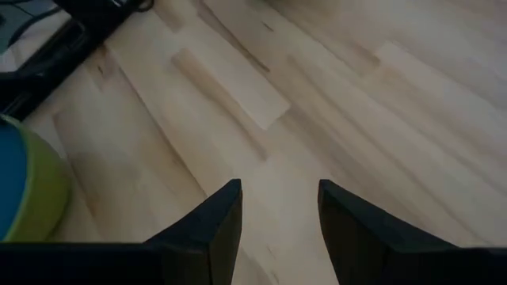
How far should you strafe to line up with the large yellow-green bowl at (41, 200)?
left 25.1 cm

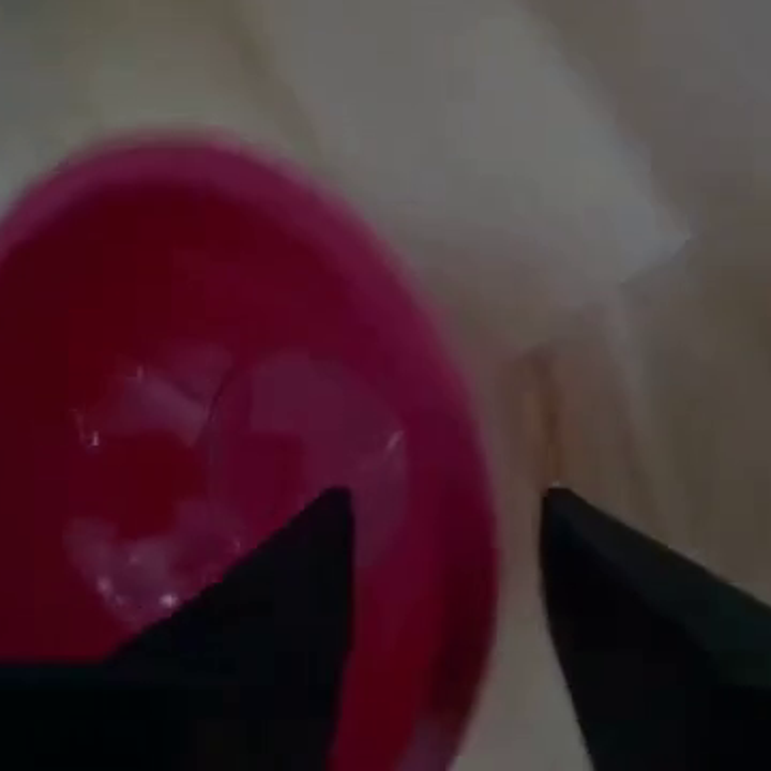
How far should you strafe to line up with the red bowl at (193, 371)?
left 4.5 cm

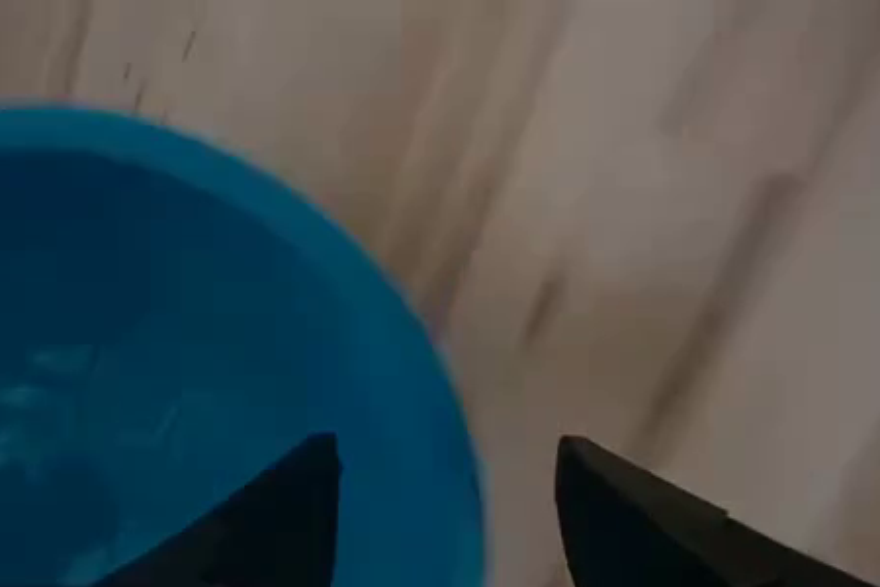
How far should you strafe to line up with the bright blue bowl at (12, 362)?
left 10.5 cm

